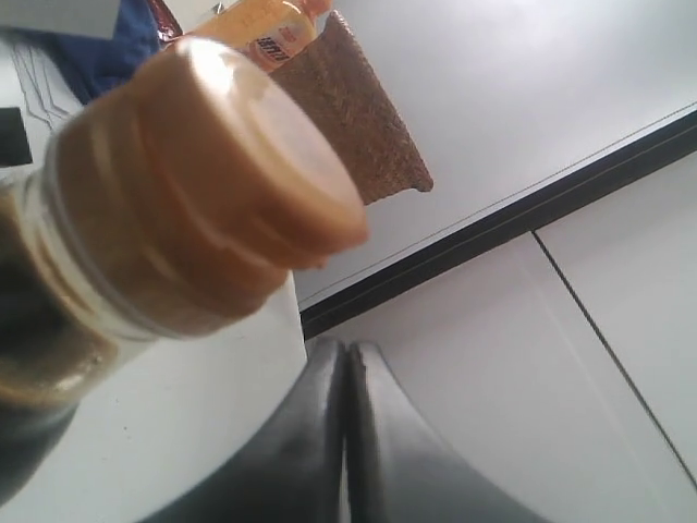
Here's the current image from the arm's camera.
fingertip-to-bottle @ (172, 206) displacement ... Left: 2.3 centimetres; up: 5.1 centimetres; back: 3.4 centimetres.
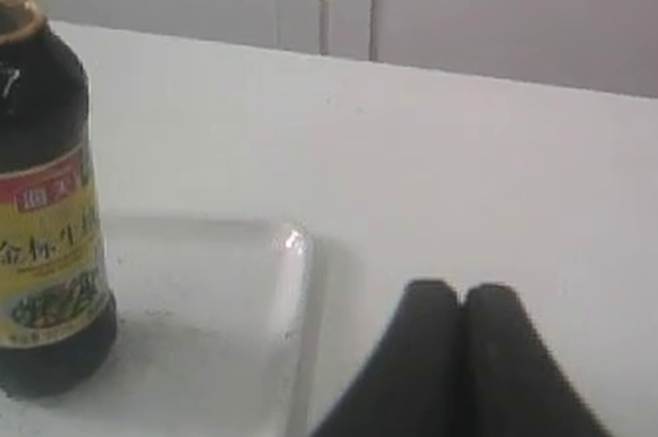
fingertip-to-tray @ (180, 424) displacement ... Left: 12.6 centimetres; down: 22.8 centimetres; forward: 27.1 centimetres.
